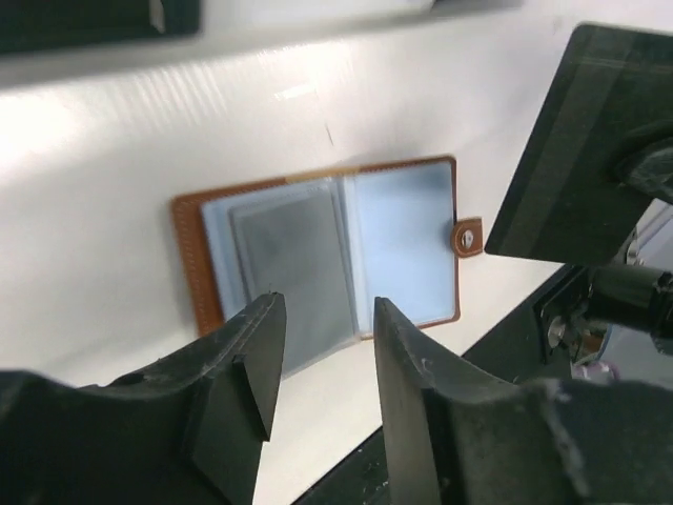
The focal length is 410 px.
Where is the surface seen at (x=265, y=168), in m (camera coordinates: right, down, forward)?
(-0.037, -0.043, 0.200)

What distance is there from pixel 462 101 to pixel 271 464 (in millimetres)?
254

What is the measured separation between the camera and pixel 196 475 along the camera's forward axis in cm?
6.7

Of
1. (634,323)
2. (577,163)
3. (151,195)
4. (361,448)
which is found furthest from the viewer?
(634,323)

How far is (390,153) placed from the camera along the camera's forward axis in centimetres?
24.4

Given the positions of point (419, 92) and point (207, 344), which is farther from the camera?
point (419, 92)

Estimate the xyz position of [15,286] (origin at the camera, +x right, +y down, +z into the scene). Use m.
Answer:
(-0.121, 0.011, 0.151)

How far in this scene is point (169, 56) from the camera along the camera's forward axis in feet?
0.551

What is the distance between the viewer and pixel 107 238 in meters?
0.166

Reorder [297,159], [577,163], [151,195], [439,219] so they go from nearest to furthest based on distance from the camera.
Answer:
[577,163]
[151,195]
[297,159]
[439,219]

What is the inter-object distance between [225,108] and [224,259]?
68 millimetres

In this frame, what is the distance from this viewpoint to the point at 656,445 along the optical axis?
1.18 inches

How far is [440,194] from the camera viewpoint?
24.3cm

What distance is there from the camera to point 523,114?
1.020 feet

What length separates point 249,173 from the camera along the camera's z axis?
19.6cm

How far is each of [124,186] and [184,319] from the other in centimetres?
6.4

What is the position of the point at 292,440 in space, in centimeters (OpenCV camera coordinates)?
(-2.8, 10.7, 23.8)

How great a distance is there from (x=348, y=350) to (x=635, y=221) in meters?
0.161

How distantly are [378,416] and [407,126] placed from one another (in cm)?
18.8

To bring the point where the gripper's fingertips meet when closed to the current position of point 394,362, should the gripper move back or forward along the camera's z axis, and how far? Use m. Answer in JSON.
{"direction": "back", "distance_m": 0.062}

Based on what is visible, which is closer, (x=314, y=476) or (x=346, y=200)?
(x=346, y=200)

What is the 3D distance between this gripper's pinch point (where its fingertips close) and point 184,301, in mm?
78

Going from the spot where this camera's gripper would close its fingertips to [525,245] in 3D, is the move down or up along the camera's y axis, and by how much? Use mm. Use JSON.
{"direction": "up", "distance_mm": 21}

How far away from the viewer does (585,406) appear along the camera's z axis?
32 millimetres

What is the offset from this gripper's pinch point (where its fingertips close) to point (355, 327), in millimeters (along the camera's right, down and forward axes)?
(13, 26, 95)

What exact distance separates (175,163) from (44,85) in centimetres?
5.1
